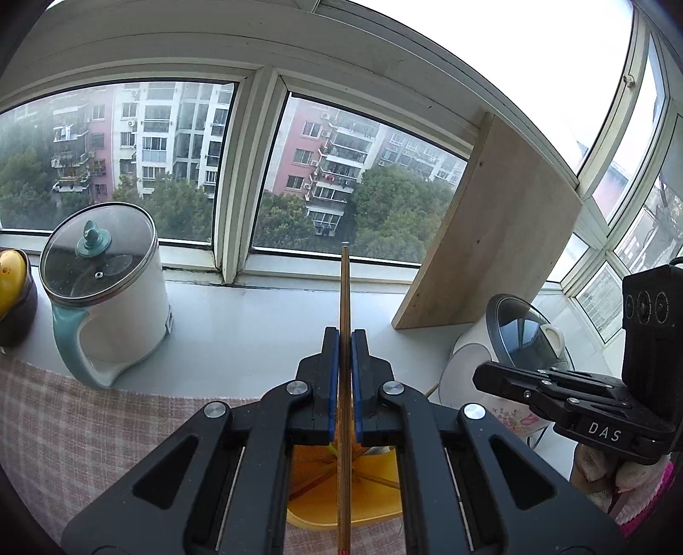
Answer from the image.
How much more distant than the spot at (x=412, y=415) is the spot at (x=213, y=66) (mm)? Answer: 138
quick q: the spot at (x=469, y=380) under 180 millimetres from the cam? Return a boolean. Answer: false
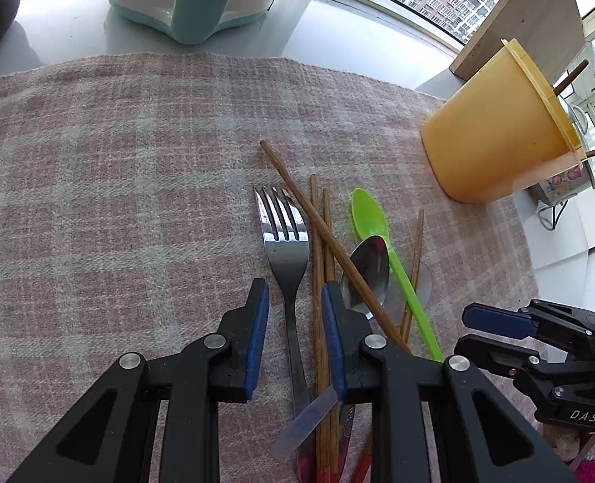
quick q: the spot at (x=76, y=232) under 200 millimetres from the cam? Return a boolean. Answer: true
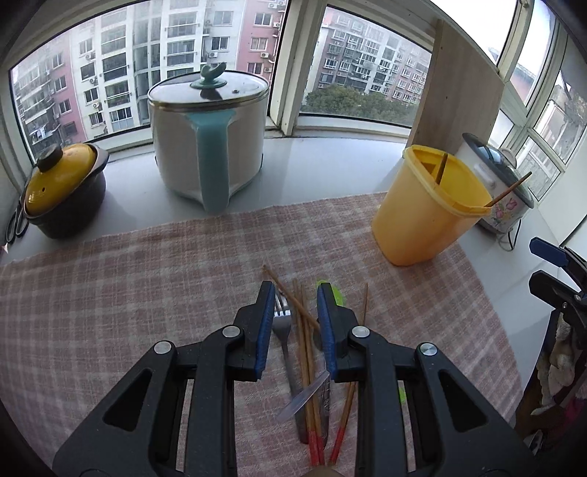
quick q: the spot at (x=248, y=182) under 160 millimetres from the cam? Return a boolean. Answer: false
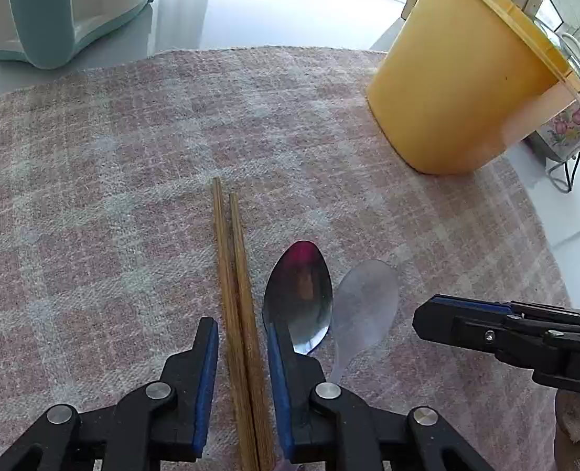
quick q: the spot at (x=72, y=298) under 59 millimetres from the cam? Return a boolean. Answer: false
